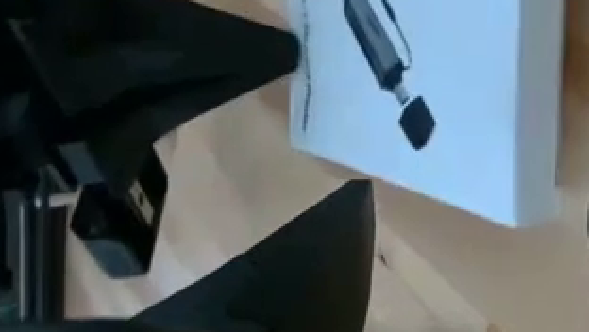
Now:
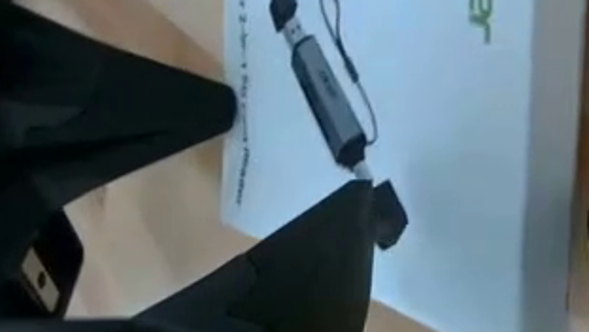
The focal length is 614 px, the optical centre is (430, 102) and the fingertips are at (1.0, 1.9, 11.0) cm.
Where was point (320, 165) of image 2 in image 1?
[369, 89]
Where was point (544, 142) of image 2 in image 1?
[531, 58]
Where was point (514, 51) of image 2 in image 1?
out of view
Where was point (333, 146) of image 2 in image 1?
[378, 73]
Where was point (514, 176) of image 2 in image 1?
[511, 85]
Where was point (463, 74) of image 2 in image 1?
[472, 11]
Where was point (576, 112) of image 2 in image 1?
[560, 35]
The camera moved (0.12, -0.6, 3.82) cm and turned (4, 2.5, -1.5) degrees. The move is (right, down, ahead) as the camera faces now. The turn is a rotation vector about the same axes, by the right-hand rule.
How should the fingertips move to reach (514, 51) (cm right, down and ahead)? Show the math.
In image 1: out of view, so can't triangulate
Depth by eye: about 10.1 cm
Right of the camera = (x - centre x) * depth / focal length = (514 - 430) * 10.1 / 614 = 1.4 cm
Down from the camera = (y - centre y) * depth / focal length = (51 - 102) * 10.1 / 614 = -0.8 cm
From the fingertips = (right, down, depth) - fingertips = (1.4, -0.8, 10.1) - (1.0, 1.9, 11.0) = (0.4, -2.7, -0.9) cm
Between the fingers? no
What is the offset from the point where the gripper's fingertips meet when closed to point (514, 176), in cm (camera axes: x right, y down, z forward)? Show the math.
In image 1: (511, 85)
Lens distortion: small
Without the rotation = (511, 85) rotated by (-4, -2.5, 1.5) degrees = (484, 130)
Disparity in y = 130 - 176 = -46 px
Pixels from centre = 130 - 102 = 28 px
Depth = (focal length * move down - pixels from centre * move ahead) / disparity = (614 * (-0.6) - 28 * 3.82) / (-46) = (-368.4 - 106.96) / (-46) = -475.36 / (-46) = 10.3 cm
Right of the camera = (x - centre x) * depth / focal length = (514 - 430) * 10.3 / 614 = 1.4 cm
Down from the camera = (y - centre y) * depth / focal length = (176 - 102) * 10.3 / 614 = 1.2 cm
From the fingertips = (right, down, depth) - fingertips = (1.4, 1.2, 10.3) - (1.0, 1.9, 11.0) = (0.4, -0.7, -0.7) cm
Between the fingers? yes
